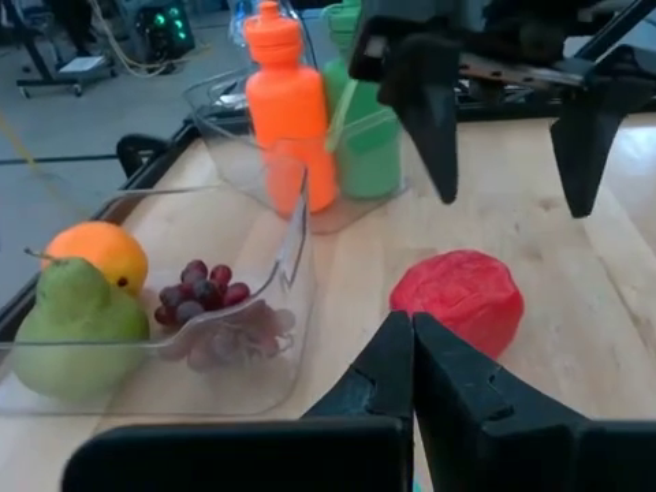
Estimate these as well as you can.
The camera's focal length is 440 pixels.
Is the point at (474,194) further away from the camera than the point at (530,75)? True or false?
true

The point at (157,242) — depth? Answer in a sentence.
In this image, the depth of the point at (157,242) is roughly 0.474 m.

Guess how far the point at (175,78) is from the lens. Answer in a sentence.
In camera coordinates, the point at (175,78) has a depth of 3.861 m.

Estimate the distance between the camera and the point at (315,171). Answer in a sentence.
The distance from the camera to the point at (315,171) is 0.438 m.

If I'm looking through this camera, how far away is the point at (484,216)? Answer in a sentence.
The point at (484,216) is at a depth of 0.428 m.

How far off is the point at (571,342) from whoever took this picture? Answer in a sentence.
The estimated depth of the point at (571,342) from the camera is 0.296 m.

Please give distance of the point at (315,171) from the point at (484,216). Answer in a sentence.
Between the point at (315,171) and the point at (484,216), the distance is 0.173 m.

